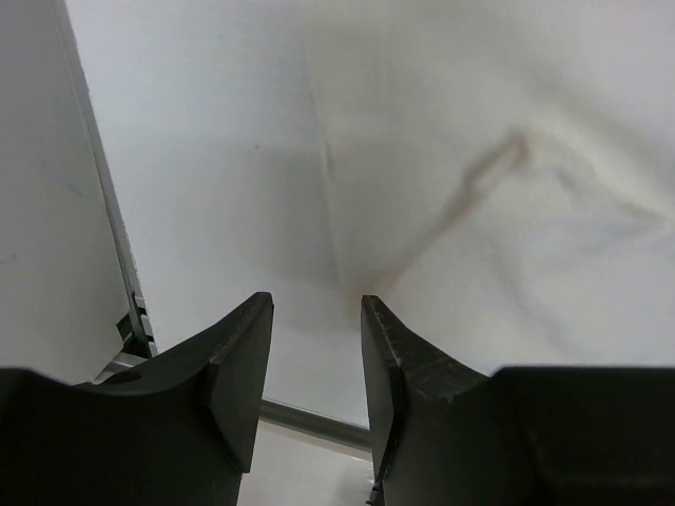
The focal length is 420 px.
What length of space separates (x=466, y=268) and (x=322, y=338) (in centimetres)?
8.7

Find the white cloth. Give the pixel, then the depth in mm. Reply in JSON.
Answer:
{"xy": [506, 190], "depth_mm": 141}

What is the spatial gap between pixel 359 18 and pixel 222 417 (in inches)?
4.43

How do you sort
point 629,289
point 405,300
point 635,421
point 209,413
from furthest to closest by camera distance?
point 405,300 → point 629,289 → point 209,413 → point 635,421

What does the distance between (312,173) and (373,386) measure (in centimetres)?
8.6

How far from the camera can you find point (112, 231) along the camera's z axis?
0.28 m

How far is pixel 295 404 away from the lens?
266 millimetres

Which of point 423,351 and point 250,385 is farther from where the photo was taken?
point 250,385

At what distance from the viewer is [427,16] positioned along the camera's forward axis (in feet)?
0.38

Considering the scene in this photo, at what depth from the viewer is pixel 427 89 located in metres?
0.13

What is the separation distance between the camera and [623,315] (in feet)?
0.53

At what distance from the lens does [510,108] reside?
0.407ft

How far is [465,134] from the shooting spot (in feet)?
0.43

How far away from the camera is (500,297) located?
17.0 cm

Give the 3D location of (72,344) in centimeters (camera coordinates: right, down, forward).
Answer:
(-17.3, 5.9, 27.5)

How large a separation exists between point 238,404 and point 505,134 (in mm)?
111

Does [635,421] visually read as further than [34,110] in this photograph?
No

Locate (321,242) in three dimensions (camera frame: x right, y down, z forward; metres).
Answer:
(-0.004, -0.006, 0.176)
